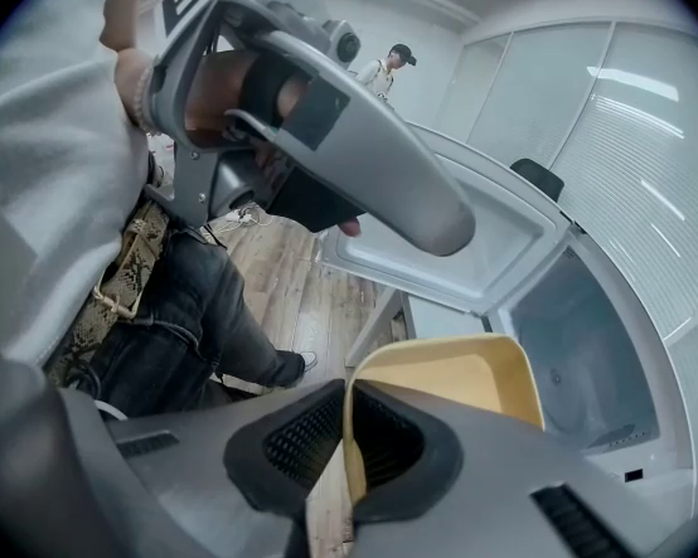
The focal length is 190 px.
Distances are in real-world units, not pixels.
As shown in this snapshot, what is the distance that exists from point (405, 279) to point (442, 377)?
206mm

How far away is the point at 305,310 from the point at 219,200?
1.038m

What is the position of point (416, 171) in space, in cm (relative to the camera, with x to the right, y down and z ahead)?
(2.4, -3.9, 6.2)

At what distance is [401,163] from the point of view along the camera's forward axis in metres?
0.061

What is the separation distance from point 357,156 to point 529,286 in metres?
0.368

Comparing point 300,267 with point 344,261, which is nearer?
point 344,261

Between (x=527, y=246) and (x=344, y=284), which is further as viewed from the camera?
(x=344, y=284)

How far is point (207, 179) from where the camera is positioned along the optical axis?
89mm

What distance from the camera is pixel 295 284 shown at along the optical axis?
1.193 meters

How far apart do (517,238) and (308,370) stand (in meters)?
0.965

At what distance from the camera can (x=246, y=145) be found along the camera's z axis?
0.329 feet

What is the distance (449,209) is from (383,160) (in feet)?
0.106

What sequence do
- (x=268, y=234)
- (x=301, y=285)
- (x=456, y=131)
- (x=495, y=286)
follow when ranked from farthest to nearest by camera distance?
(x=456, y=131) > (x=268, y=234) > (x=301, y=285) > (x=495, y=286)

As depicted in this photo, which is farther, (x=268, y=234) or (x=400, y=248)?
(x=268, y=234)

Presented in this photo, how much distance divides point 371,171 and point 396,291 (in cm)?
42.3

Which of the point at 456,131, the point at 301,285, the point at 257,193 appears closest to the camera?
the point at 257,193

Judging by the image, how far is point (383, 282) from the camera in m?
0.331

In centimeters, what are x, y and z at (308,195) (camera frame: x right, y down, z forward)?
(-2.9, -5.9, 12.8)

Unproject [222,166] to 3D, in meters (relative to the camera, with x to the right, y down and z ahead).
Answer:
(-0.073, -0.065, 0.090)

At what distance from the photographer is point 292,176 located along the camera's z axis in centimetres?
12.2

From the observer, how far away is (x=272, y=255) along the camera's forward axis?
129.8 cm

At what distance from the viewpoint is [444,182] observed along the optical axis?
0.062m

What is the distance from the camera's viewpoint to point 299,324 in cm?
103.4
